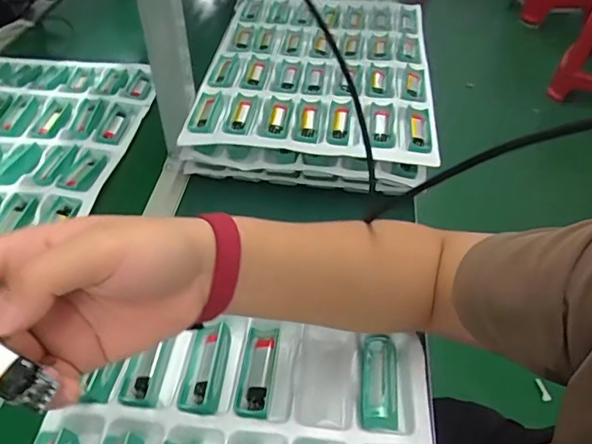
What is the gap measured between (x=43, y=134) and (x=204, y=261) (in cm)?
55.9

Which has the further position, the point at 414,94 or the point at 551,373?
the point at 414,94

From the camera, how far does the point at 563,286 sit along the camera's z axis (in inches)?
12.13

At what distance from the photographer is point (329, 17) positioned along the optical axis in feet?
2.882

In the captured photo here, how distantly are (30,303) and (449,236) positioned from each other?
33.2 centimetres

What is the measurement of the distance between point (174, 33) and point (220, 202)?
0.224 meters

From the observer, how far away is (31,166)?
2.180 feet

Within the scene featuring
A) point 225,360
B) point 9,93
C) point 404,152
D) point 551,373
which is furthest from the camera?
point 9,93

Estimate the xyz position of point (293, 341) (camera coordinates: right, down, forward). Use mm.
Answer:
(-3, 111, 458)

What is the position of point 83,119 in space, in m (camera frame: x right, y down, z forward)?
(-0.324, -0.156, 0.752)

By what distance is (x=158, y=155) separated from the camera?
2.587 ft

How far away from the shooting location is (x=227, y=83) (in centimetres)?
70.3

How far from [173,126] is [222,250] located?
41.0cm

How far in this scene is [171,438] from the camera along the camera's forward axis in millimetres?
384

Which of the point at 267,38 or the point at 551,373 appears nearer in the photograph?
the point at 551,373

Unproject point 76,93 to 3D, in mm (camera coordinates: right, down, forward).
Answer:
(-352, -206, 793)

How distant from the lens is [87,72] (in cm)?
86.1

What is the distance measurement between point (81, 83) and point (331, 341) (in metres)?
0.634

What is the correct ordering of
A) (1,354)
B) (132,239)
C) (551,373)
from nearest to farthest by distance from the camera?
(1,354) → (132,239) → (551,373)

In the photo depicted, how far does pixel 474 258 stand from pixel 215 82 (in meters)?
0.472

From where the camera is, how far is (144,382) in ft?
1.356

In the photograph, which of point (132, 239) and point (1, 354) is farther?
point (132, 239)

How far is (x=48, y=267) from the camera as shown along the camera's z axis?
22.1 centimetres
